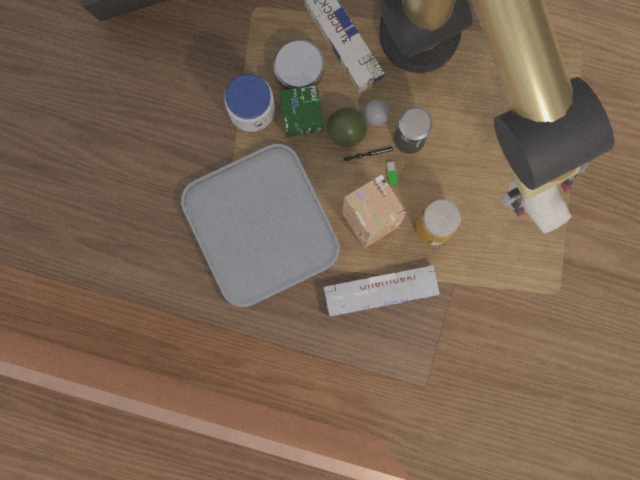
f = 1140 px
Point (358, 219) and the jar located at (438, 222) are 14 centimeters apart.
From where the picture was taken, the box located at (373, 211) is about 171 centimeters away.
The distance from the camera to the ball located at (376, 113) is 188 centimeters.
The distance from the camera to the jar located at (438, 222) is 177 centimeters.
